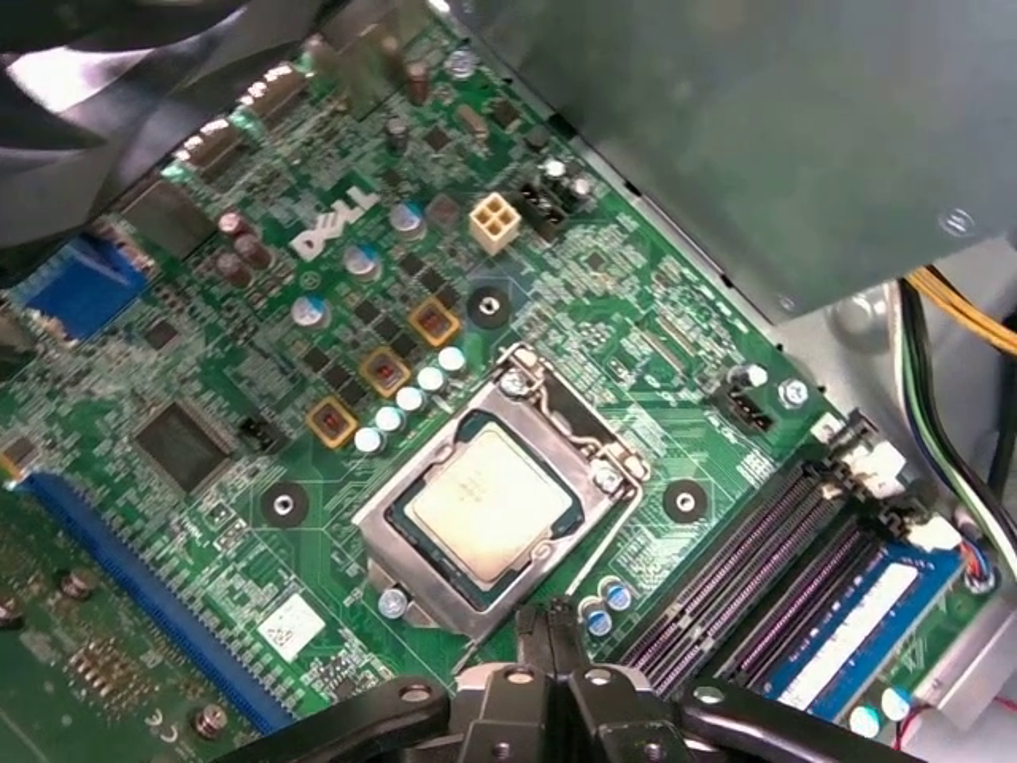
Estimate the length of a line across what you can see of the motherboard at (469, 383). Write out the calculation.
Real span ≈ 16.3 cm
Opposite edges: (175, 635), (654, 226)
Span in pixels = √((654 − 175)² + (635 − 226)²) = 630 px
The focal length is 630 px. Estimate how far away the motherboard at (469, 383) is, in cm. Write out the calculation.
Distance = focal length × real span ÷ span in pixels = 630 × 16.3 ÷ 630 = 16.3 cm
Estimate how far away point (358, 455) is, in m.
0.17
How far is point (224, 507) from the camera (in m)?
0.16
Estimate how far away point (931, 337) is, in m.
0.19
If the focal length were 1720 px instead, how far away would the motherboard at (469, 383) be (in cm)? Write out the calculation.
Distance = focal length × real span ÷ span in pixels = 1720 × 16.3 ÷ 630 = 44.5 cm
